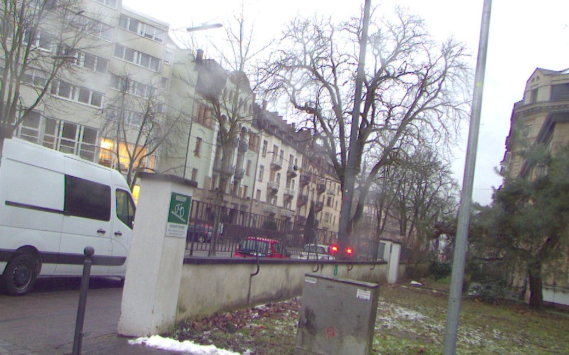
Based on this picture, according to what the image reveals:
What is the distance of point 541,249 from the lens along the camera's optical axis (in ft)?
56.5

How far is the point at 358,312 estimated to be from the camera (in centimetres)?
591

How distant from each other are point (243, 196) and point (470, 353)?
67052 mm

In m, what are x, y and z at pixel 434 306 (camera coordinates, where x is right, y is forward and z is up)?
(4.08, 15.36, -3.43)

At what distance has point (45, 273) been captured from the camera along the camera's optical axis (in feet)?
28.4

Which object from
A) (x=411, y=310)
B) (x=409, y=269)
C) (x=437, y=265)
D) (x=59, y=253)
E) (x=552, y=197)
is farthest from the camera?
(x=437, y=265)

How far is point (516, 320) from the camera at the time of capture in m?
14.5

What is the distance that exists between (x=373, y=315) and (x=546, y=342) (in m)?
6.70

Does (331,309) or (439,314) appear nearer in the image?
(331,309)

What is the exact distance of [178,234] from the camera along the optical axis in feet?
20.9

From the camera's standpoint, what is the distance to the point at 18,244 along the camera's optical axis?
310 inches

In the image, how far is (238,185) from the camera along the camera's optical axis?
7120 centimetres

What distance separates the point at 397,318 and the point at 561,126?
16.5 m

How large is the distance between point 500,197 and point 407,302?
5.77 meters

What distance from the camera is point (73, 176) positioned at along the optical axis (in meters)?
9.32

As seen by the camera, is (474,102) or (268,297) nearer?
(474,102)

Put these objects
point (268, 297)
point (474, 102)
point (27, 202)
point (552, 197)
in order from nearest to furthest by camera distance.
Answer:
1. point (474, 102)
2. point (27, 202)
3. point (268, 297)
4. point (552, 197)

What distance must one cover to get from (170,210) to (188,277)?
3.70 ft

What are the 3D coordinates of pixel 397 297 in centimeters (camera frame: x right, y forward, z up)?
(325, 1618, -340)

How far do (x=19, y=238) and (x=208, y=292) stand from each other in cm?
314

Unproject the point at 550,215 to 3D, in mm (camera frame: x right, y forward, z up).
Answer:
(7551, 16625, -1099)

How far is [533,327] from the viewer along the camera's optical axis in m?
13.4

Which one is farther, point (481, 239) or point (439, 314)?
point (481, 239)
